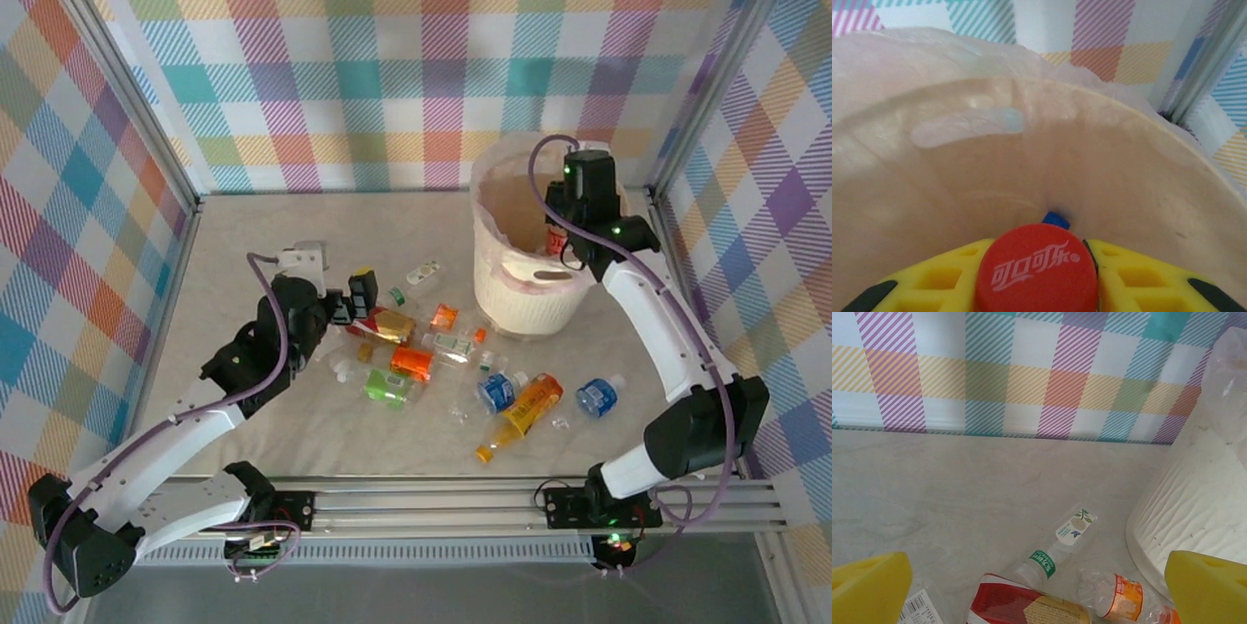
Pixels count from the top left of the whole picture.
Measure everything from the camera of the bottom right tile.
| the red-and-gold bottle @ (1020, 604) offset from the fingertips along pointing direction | 12 centimetres |
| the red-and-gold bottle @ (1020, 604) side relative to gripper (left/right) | Left |
